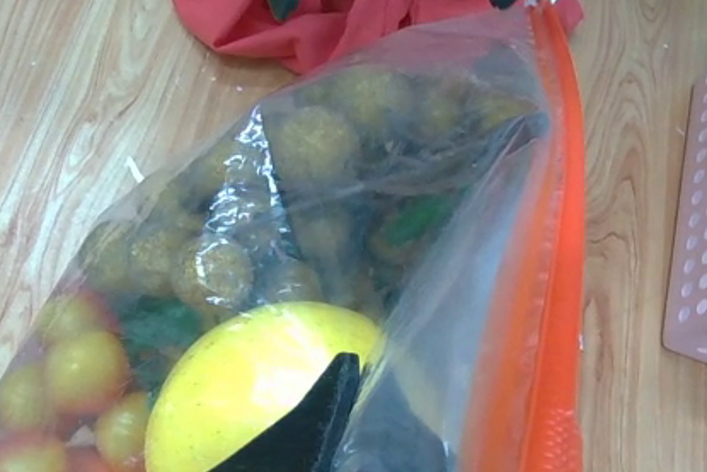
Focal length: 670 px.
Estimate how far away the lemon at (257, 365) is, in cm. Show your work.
Real size ≈ 5.8 cm
Edge pixels: (145, 444), (341, 308)
Size in the image = √((341 - 145)² + (444 - 308)²) = 239 px
Depth = focal length × real size / size in the image = 670 × 5.8 / 239 = 16.3 cm
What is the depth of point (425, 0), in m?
0.380
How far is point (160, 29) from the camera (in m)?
0.357
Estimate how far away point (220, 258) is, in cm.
17.6
